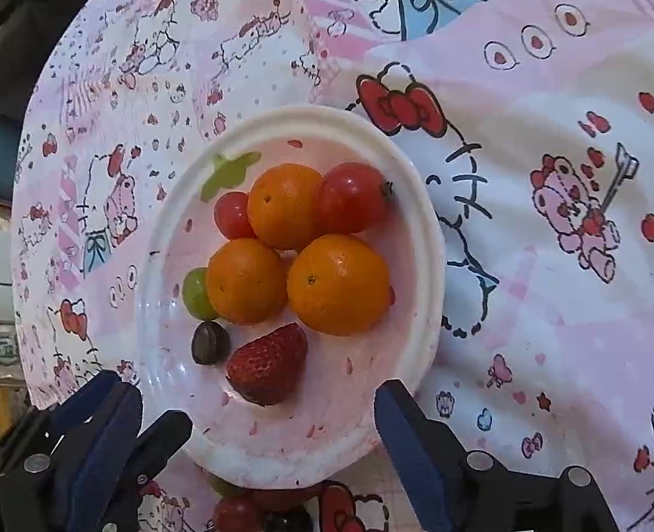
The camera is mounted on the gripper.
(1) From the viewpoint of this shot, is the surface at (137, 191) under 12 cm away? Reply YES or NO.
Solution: NO.
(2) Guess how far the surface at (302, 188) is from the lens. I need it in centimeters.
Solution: ~17.1 cm.
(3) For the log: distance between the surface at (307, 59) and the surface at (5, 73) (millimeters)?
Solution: ~648 mm.
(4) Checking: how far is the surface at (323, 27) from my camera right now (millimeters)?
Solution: ~182 mm.
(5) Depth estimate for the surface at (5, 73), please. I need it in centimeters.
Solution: ~42.9 cm.
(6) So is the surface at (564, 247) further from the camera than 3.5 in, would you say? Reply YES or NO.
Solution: YES.
